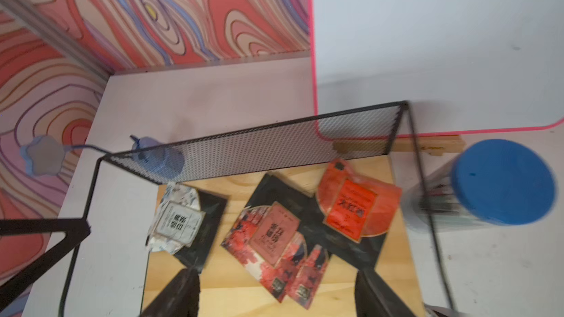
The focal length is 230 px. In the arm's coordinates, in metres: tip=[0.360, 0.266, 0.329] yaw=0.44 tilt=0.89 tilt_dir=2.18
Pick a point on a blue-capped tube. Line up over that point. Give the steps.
Blue-capped tube: pixel (503, 182)
Where the gripper would land: (314, 269)
Error right in the image: about 0.161 m
Error up in the image: about 0.063 m
Image right, in the arm's axes = (cos(yaw), sin(yaw)) = (cos(0.44), sin(0.44)) = (0.905, 0.426)
Image up, in the arm's axes = (-sin(yaw), cos(yaw)) = (-0.426, 0.905)
Move = error right * image right + error up * image up = 0.161 * (0.905, 0.426) + 0.063 * (-0.426, 0.905) = (0.119, 0.126) m
Goal = tip + move = (0.360, 0.266) + (0.119, 0.126) = (0.479, 0.392) m
Distance to move = sqrt(0.119^2 + 0.126^2) = 0.173 m
Lined up before moving (within 0.02 m)? 0.173 >= 0.02, so no
